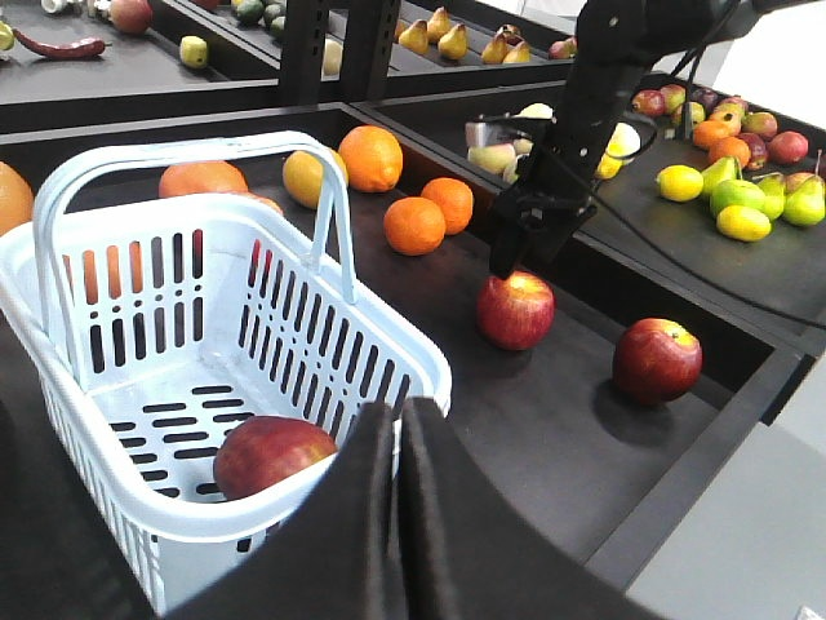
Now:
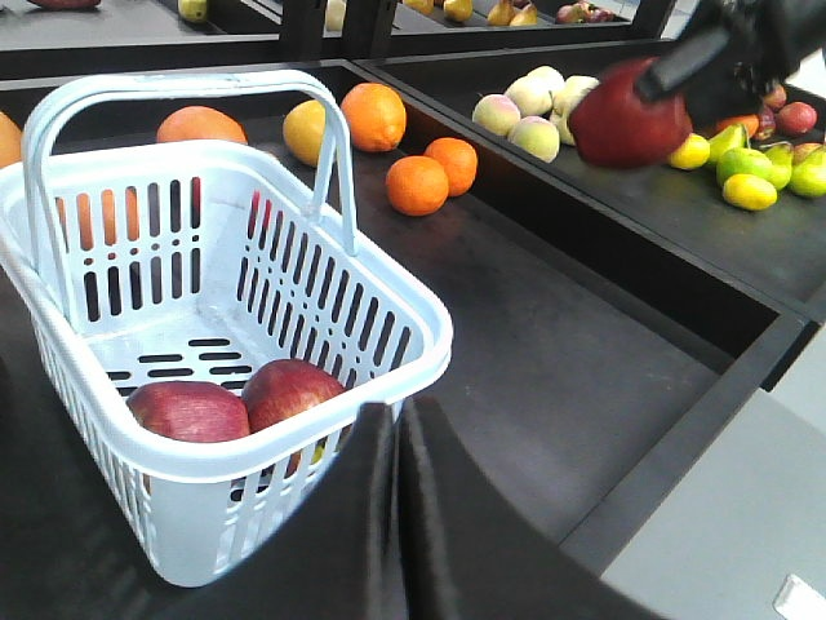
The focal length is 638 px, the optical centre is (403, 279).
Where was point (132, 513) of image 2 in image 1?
[139, 567]
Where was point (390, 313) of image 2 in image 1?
[390, 361]
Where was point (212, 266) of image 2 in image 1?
[214, 314]
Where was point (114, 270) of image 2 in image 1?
[118, 322]
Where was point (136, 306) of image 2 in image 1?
[140, 356]
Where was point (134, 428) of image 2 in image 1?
[143, 490]
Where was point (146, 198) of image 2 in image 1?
[150, 251]
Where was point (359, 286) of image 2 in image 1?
[359, 334]
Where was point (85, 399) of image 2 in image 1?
[93, 457]
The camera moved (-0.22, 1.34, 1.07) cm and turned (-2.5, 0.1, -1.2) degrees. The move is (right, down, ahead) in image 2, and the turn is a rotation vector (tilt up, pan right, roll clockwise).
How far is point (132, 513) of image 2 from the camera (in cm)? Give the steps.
Same point in image 1: (139, 567)
Lens distortion: small
Corrected for the turn = (139, 567) rotated by (2.5, -0.1, 1.2) degrees = (137, 529)
Parallax in y = 529 - 513 = 16 px
Pixels from centre = 529 - 279 = 250 px
Depth = (focal length * move down - pixels from centre * move ahead) / parallax = (638 * 1.34 - 250 * 1.07) / 16 = (854.92 - 267.5) / 16 = 587.42 / 16 = 36.7 cm
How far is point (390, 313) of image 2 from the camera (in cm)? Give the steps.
Same point in image 1: (390, 361)
Lens distortion: small
Corrected for the turn = (390, 361) rotated by (2.5, -0.1, 1.2) degrees = (388, 333)
Parallax in y = 333 - 313 = 20 px
Pixels from centre = 333 - 279 = 54 px
Depth = (focal length * move down - pixels from centre * move ahead) / parallax = (638 * 1.34 - 54 * 1.07) / 20 = (854.92 - 57.78) / 20 = 797.14 / 20 = 39.9 cm
